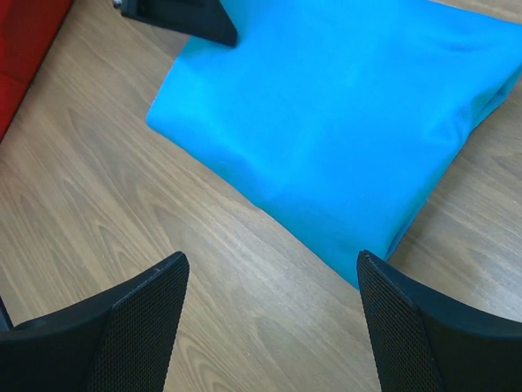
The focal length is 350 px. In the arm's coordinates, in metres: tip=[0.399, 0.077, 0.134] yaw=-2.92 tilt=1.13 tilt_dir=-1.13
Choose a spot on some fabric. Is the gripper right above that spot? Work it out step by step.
Fabric: pixel (344, 105)
Where the gripper would land: (333, 269)
Gap right in the picture ≈ 0.016 m
Gap up in the picture ≈ 0.111 m
Picture right, in the arm's axes = (cos(yaw), sin(yaw)) = (cos(-2.92), sin(-2.92)) = (-0.976, -0.220)
Picture up, in the arm's axes = (-sin(yaw), cos(yaw)) = (0.220, -0.976)
Move = gap right × picture right + gap up × picture up = 0.016 × (-0.976, -0.220) + 0.111 × (0.220, -0.976) = (0.009, -0.112) m
Goal = tip + move = (0.399, 0.077) + (0.009, -0.112) = (0.408, -0.035) m
Length of the move = √(0.009² + (-0.112)²) = 0.112 m
Lined up (within 0.02 m)? 0.112 ≥ 0.02, so no
